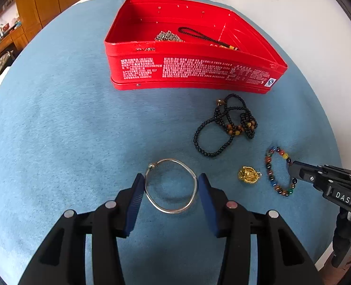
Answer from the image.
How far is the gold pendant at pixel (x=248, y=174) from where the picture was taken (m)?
about 0.136 m
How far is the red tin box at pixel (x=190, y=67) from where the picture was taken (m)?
about 0.143 m
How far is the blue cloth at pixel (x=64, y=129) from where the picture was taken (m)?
about 0.129 m
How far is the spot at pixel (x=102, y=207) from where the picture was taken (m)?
about 0.069 m
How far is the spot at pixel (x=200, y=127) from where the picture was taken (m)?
about 0.153 m
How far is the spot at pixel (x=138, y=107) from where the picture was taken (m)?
about 0.154 m
